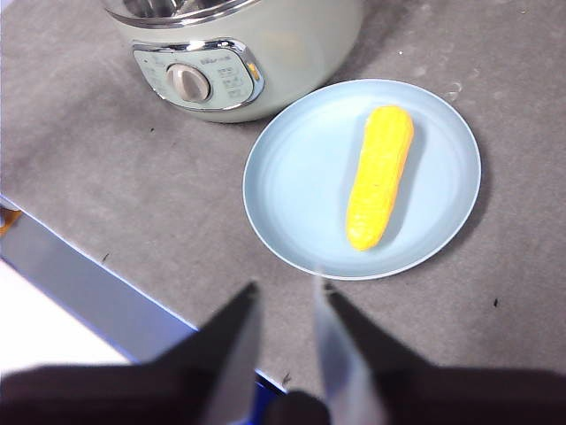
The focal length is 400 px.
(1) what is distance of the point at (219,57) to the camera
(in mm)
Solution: 329 mm.
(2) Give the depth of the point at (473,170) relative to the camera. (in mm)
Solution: 319 mm.
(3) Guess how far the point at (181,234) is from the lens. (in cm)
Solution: 38.4 cm.
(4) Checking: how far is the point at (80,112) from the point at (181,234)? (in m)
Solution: 0.251 m.
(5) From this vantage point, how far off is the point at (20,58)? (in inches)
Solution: 24.0 in.
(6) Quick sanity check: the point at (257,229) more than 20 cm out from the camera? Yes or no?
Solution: Yes.
